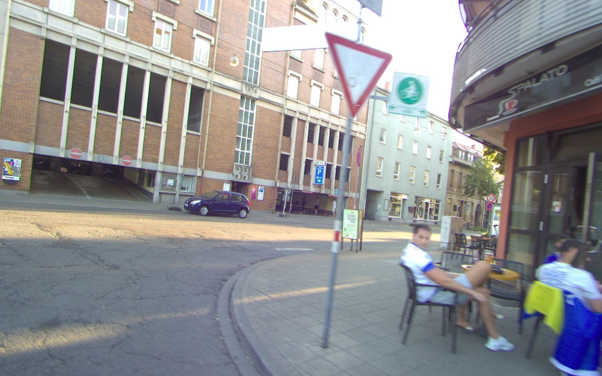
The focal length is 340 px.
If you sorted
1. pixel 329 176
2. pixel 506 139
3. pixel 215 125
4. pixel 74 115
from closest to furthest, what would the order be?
1. pixel 506 139
2. pixel 74 115
3. pixel 215 125
4. pixel 329 176

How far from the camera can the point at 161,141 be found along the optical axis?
21.5 metres

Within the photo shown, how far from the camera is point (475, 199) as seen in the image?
172ft

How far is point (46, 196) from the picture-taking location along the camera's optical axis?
58.0 feet

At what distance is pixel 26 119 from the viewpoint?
17.0 m

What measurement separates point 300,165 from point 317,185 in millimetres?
2616

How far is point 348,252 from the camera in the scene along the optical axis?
32.9 feet

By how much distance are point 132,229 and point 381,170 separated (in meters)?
30.4

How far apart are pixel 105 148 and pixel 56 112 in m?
2.88

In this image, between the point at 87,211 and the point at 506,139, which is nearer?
the point at 506,139

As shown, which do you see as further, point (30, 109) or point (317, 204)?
point (317, 204)

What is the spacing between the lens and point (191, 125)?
25.4 metres

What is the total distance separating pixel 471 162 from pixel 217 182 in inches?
1695

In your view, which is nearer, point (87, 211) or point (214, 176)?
point (87, 211)

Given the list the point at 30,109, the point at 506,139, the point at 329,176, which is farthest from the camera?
the point at 329,176

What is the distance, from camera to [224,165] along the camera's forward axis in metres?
24.4

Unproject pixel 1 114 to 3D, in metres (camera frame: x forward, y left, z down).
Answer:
(16.41, 14.77, -3.48)

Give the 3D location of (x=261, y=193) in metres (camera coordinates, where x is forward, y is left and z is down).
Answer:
(26.54, 3.14, 0.45)

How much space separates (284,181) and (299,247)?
58.7ft

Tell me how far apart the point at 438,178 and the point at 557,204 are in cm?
4056

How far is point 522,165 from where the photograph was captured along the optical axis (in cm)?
779

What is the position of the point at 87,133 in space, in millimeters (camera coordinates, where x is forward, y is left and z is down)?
(18936, 12120, -2953)

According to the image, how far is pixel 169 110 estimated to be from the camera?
71.8 ft
